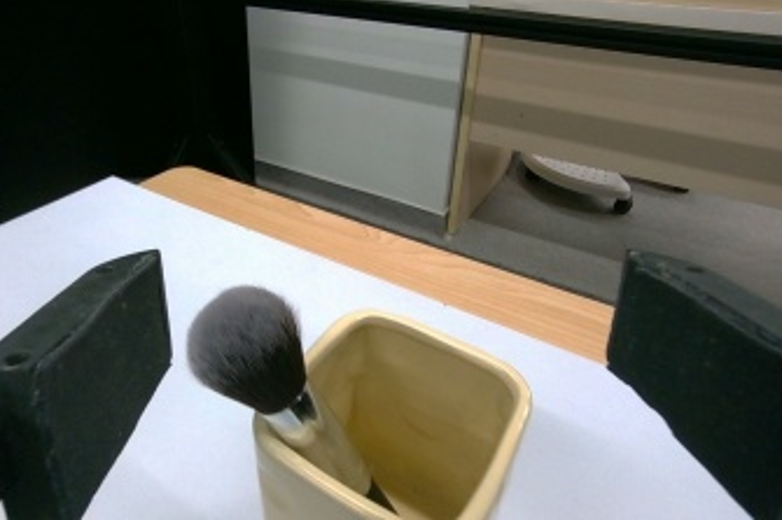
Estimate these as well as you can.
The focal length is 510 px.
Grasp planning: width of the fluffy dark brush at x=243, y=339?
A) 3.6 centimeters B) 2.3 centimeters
A
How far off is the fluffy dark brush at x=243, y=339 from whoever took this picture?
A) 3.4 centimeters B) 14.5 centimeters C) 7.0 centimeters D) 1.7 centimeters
B
